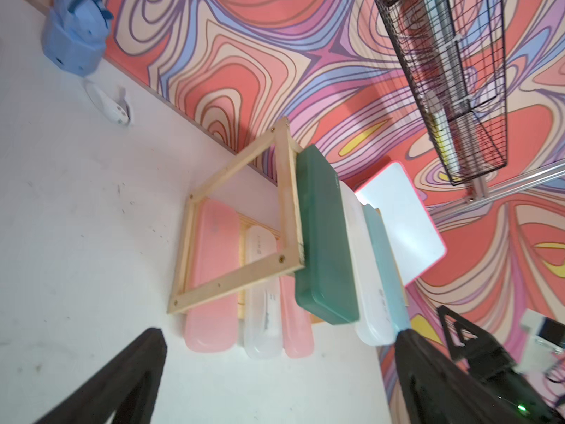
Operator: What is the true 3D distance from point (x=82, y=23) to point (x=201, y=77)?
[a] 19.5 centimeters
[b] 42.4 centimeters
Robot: a
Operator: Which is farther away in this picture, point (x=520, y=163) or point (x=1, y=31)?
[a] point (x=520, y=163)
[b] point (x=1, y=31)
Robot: a
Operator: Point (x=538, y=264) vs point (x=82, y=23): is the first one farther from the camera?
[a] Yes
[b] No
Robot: a
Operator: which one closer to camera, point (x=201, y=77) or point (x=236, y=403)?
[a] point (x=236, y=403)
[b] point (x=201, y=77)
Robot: a
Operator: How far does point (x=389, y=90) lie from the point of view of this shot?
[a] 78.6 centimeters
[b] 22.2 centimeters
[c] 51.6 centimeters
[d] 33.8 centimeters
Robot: c
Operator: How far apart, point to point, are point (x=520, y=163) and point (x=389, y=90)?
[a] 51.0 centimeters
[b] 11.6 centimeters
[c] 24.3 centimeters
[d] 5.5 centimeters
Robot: a
